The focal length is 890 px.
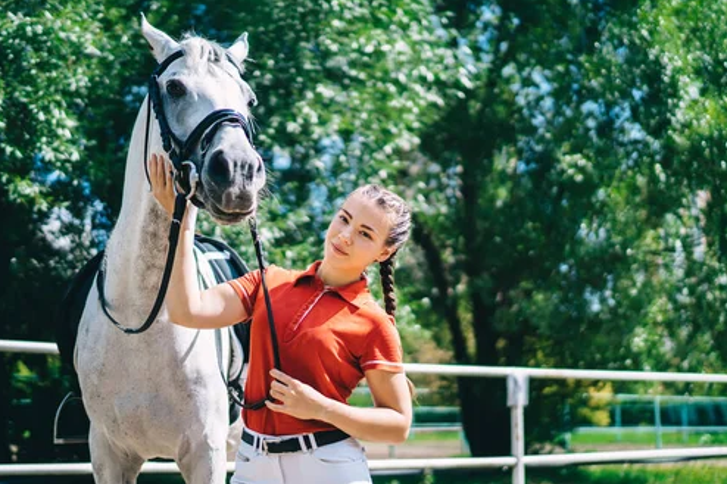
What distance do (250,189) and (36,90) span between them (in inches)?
212

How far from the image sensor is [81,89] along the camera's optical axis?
748 cm

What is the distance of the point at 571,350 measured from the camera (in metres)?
12.6

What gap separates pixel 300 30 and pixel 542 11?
5335 mm

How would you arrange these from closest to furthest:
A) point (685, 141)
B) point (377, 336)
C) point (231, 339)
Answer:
point (377, 336)
point (231, 339)
point (685, 141)

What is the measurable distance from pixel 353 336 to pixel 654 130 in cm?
1044

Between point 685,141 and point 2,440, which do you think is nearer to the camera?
point 2,440

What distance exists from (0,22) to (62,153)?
116 cm

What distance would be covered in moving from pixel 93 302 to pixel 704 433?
695 inches

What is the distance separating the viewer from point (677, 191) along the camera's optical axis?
39.8 feet

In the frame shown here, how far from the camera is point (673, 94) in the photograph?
11728mm

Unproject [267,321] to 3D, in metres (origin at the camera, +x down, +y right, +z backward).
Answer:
(0.21, -0.26, -2.38)

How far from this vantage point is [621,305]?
12.1 m

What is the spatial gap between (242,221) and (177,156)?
421 millimetres

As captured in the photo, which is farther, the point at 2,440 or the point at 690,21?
the point at 690,21

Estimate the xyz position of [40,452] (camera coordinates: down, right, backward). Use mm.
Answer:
(2148, -3297, -9035)

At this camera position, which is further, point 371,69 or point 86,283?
point 371,69

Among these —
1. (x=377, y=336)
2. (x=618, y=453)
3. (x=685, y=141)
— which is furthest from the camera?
(x=685, y=141)

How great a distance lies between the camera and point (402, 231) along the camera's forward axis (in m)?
2.40

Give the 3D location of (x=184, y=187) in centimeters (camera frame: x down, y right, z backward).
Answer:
(-16, -53, -262)

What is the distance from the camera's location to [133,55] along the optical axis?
8255 millimetres

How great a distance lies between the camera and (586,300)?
40.3 feet

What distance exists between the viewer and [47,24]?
7.16 m
